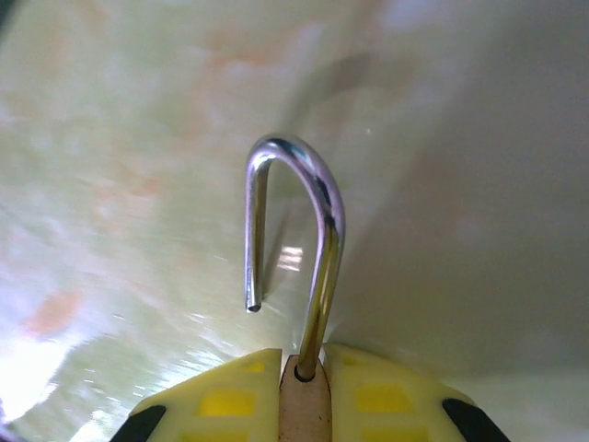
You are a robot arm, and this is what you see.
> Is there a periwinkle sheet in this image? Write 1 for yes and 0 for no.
0
> How far does the camera sit from the shackle? Tell me briefly.
About 2.6 in from the camera.
> At which pixel can you see the padlock, and how far away, in inches?
(304, 410), 2.8 in
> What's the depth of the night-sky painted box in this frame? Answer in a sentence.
I'd need a view that shows the night-sky painted box, and this one doesn't.
